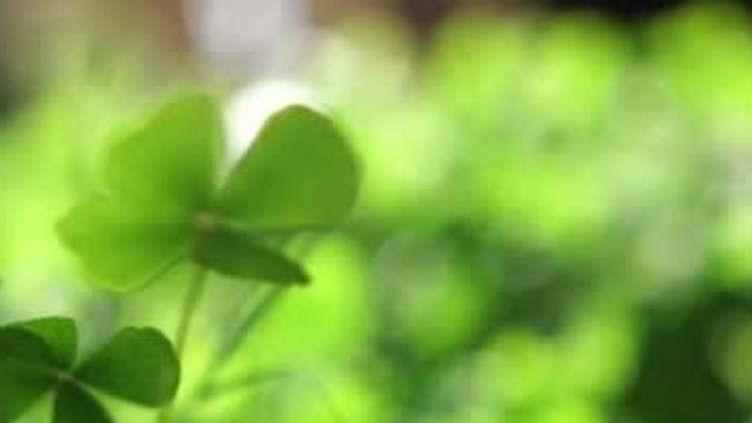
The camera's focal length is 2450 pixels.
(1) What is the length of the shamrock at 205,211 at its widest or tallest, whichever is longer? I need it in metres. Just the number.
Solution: 0.03
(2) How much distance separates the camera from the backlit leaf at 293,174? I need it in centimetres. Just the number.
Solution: 25
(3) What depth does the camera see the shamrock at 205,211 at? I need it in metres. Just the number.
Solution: 0.26
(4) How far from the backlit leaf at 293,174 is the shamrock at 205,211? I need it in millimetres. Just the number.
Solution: 10
